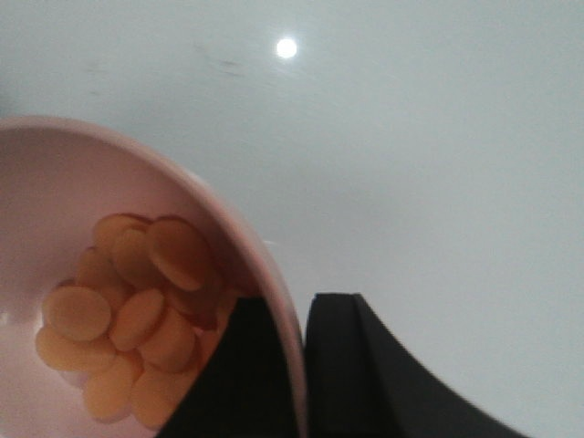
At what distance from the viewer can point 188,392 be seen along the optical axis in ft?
0.276

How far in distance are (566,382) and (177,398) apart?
21.0cm

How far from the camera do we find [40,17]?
0.311 m

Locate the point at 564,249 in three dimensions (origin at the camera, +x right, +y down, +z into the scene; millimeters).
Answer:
(154, 23, 254)

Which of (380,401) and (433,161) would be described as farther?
(433,161)

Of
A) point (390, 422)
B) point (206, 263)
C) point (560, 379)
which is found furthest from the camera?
point (560, 379)

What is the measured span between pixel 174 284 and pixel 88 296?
0.031m

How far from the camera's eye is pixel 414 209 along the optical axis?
0.266 meters

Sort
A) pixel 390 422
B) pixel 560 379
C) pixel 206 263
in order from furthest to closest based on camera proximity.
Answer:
pixel 560 379, pixel 206 263, pixel 390 422

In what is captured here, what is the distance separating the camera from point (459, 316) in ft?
0.833

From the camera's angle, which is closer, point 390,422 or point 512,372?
point 390,422

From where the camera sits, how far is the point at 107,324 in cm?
15.7

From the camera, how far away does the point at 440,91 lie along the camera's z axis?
0.275 meters

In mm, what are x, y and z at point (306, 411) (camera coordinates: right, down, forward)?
(3, 40, 88)

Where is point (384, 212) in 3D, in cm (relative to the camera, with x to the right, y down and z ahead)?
(5.7, 0.2, 26.7)

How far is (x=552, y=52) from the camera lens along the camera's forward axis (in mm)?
271

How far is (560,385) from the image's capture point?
0.799ft

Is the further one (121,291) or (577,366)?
(577,366)

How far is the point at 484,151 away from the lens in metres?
0.267

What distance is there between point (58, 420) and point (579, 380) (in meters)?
0.252

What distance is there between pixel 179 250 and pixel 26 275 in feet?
0.180

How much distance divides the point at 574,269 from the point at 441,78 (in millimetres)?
134

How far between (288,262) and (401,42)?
0.153 meters
